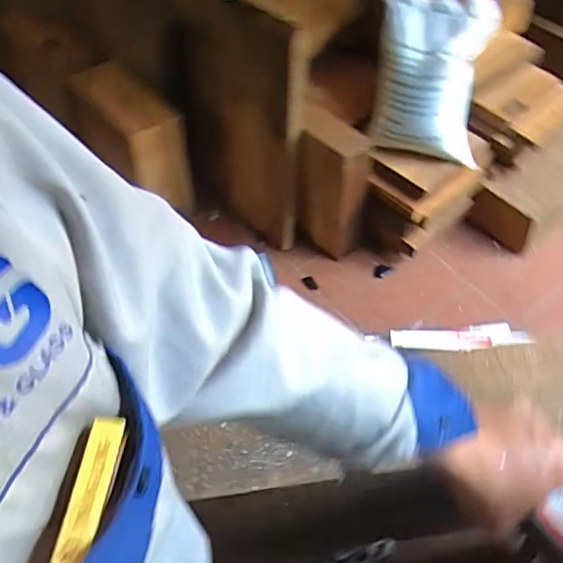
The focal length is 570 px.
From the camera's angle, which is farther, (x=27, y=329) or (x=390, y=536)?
(x=390, y=536)

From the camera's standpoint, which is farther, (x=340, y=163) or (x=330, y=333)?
(x=340, y=163)

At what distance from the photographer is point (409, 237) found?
1.79 metres

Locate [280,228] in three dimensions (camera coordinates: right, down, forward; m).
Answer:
(0.001, -0.181, 1.933)

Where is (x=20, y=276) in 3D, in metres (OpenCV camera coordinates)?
(-0.093, -0.002, 0.214)

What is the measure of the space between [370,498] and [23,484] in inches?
41.84

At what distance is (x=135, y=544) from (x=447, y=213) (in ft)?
5.37

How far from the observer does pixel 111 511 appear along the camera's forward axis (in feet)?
0.76

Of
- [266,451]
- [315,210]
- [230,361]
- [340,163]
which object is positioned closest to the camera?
[230,361]

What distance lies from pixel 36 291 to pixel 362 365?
26.0 cm

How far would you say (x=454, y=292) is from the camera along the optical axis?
180.9cm

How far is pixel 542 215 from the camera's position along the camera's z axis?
1.84 metres

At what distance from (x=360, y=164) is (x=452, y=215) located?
16.77 inches

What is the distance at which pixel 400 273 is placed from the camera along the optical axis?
6.127 ft

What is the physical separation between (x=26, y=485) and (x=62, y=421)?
0.081 ft

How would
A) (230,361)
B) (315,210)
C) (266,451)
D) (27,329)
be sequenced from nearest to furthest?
(27,329)
(230,361)
(266,451)
(315,210)

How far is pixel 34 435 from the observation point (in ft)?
0.73

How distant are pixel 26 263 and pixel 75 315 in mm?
33

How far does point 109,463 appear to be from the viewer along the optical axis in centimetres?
24.1

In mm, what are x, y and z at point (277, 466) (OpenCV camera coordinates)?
(-3, 295, 938)

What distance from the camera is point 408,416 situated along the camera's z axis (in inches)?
17.33

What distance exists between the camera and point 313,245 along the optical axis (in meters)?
1.93

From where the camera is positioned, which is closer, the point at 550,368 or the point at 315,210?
the point at 550,368
